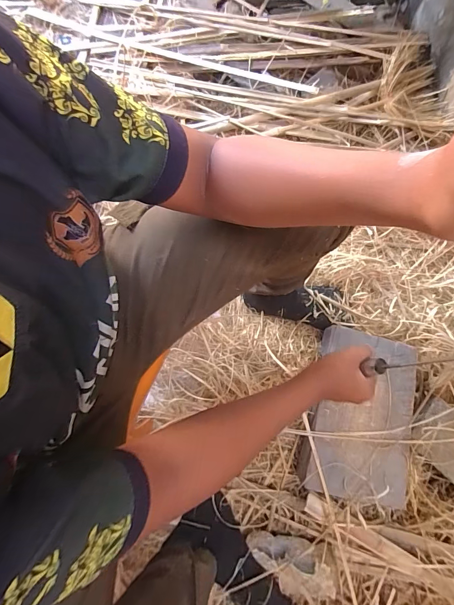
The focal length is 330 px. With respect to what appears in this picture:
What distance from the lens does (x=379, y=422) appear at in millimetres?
627

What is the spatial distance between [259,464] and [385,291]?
17.09 inches

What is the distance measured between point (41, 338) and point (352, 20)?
3.374 feet

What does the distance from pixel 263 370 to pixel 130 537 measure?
1.336 ft

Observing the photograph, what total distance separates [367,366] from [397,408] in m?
0.21

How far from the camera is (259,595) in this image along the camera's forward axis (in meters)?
0.65

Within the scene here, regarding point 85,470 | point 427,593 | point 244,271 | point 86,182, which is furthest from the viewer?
point 427,593

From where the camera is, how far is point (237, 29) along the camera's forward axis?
738 mm

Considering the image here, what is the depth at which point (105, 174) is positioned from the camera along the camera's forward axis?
261 millimetres

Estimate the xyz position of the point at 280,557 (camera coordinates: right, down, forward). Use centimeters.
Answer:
(10.6, 41.6, 66.2)

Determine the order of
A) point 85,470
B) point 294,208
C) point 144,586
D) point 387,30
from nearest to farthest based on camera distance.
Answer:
point 294,208 → point 85,470 → point 144,586 → point 387,30

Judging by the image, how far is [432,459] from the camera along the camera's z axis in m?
0.63

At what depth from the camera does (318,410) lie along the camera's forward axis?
64.0 cm

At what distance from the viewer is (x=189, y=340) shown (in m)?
0.76

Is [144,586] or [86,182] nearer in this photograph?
[86,182]

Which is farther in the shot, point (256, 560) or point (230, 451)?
point (256, 560)

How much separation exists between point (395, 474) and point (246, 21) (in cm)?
105.1

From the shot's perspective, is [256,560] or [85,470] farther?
[256,560]

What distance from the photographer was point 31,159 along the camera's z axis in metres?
0.22

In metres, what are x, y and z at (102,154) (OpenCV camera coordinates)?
(-0.091, -0.117, 0.251)

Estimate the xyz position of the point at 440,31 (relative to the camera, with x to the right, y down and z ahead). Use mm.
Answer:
(558, -710, 679)

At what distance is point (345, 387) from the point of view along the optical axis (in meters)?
0.49

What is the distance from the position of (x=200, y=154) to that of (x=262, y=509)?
0.68 m
